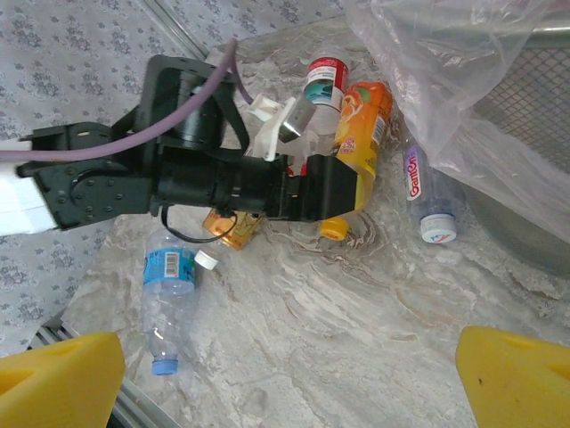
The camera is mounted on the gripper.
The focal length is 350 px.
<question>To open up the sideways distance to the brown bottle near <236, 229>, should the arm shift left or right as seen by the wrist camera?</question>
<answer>right</answer>
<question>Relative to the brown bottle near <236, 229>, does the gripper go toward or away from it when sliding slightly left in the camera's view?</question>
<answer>toward</answer>
